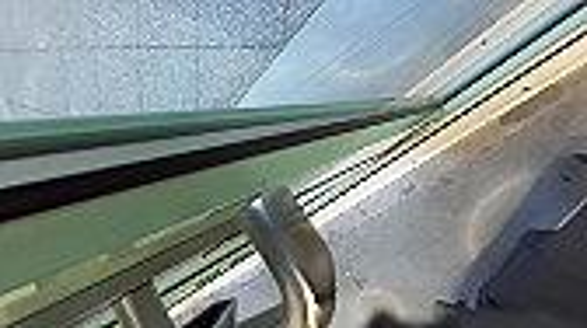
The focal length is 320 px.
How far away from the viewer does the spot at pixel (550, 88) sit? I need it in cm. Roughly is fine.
85 cm
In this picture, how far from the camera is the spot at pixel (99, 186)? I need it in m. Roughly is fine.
0.14 m
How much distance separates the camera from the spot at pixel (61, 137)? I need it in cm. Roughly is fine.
14 cm
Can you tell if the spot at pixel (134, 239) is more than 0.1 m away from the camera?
Yes
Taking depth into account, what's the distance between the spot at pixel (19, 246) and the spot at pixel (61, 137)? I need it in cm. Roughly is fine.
5 cm
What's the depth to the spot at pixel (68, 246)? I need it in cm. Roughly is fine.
13 cm
